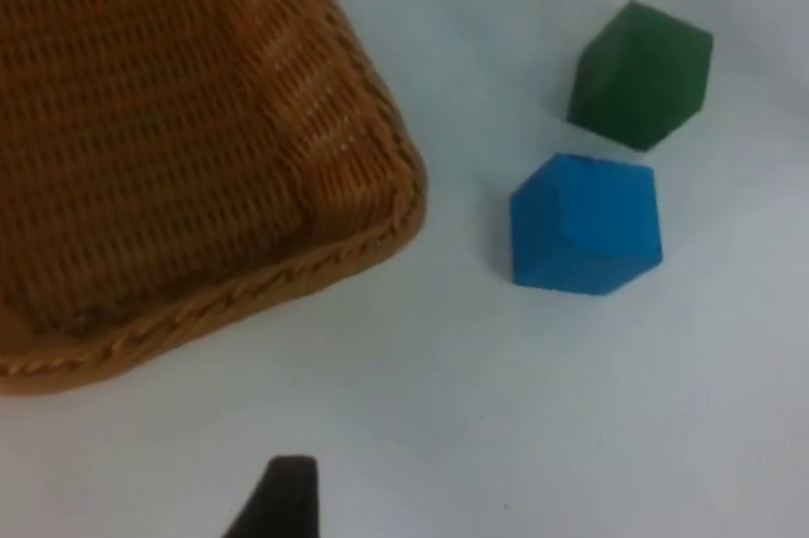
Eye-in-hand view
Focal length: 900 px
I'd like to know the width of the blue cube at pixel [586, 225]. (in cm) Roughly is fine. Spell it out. seven centimetres
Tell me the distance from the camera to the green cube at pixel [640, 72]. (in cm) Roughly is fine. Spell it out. forty-four centimetres
